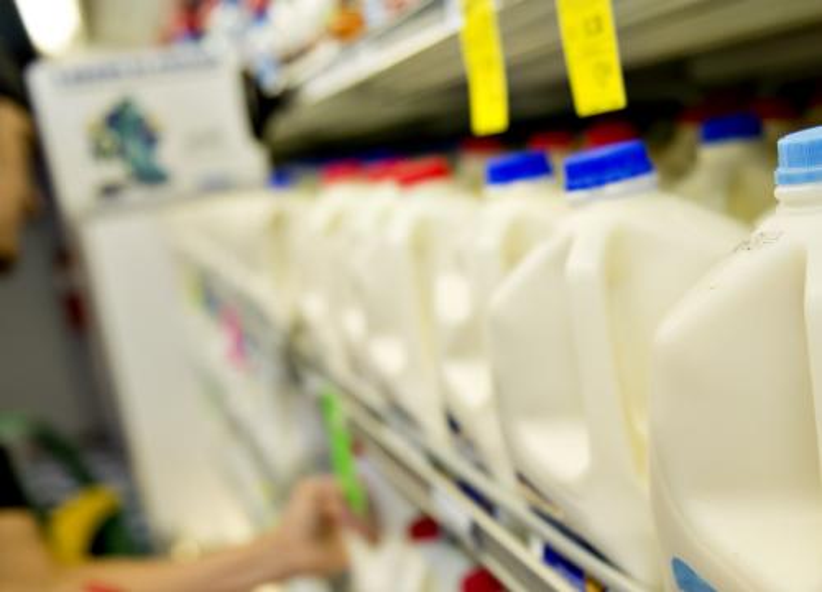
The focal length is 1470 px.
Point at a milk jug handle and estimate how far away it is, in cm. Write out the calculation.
Position in the image: (595, 344)
Edge pixels: (586, 234), (609, 462)
Size in the image = √((609 - 586)² + (462 - 234)²) = 229 px
Real size ≈ 11.2 cm
Depth = focal length · real size / size in the image = 1470 · 11.2 / 229 = 71.9 cm
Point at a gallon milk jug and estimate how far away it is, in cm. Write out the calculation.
Position in the image: (475, 286)
Edge pixels: (462, 448), (518, 155)
Size in the image = √((518 - 462)² + (448 - 155)²) = 298 px
Real size ≈ 17.2 cm
Depth = focal length · real size / size in the image = 1470 · 17.2 / 298 = 84.8 cm
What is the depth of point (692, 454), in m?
0.658
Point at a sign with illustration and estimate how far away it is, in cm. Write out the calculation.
Position in the image: (143, 127)
Edge pixels: (38, 122), (249, 130)
Size in the image = √((249 - 38)² + (130 - 122)²) = 211 px
Real size ≈ 29.9 cm
Depth = focal length · real size / size in the image = 1470 · 29.9 / 211 = 208.3 cm
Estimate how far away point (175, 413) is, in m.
2.341
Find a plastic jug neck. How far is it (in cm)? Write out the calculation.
Position in the image: (615, 189)
Edge pixels: (569, 199), (656, 181)
Size in the image = √((656 - 569)² + (199 - 181)²) = 89 px
Real size ≈ 4.5 cm
Depth = focal length · real size / size in the image = 1470 · 4.5 / 89 = 74.3 cm
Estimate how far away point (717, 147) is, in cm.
82.6
